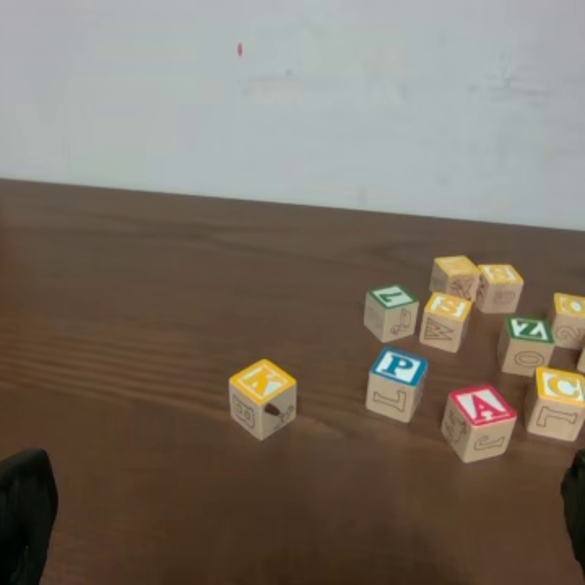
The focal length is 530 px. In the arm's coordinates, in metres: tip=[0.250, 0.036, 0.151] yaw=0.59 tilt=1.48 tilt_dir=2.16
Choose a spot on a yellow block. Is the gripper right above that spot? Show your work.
Yellow block: at (559, 384)
Spot straight below the gripper: below the picture
Offset right in the picture ≈ 0.160 m
Offset up in the picture ≈ 0.183 m
Picture right, in the arm's axes = (cos(yaw), sin(yaw)) = (cos(0.59), sin(0.59)) = (0.831, 0.556)
Picture up, in the arm's axes = (-sin(yaw), cos(yaw)) = (-0.556, 0.831)
Move = offset right × picture right + offset up × picture up = 0.160 × (0.831, 0.556) + 0.183 × (-0.556, 0.831) = (0.031, 0.241) m
Goal = tip + move = (0.250, 0.036) + (0.031, 0.241) = (0.281, 0.277) m
Length of the move = √(0.031² + 0.241²) = 0.243 m
Lined up (within 0.02 m)? 0.243 ≥ 0.02, so no
